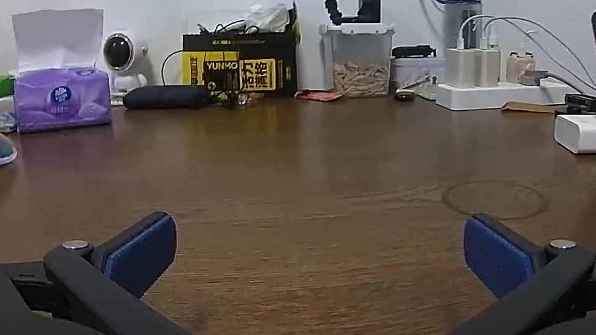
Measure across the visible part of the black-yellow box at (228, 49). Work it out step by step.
Real size ~ 19.5 cm
Edge pixels: (182, 49), (296, 49)
Size in pixels = 296 - 182 = 114 px
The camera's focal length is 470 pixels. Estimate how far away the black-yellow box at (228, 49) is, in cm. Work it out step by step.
Depth = focal length * real size / size in pixels = 470 * 19.5 / 114 = 80.4 cm
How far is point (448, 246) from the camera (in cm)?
24.7
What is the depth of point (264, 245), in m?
0.257
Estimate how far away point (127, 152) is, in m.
0.455
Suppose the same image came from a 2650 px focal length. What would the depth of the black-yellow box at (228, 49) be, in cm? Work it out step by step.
Depth = focal length * real size / size in pixels = 2650 * 19.5 / 114 = 453.3 cm
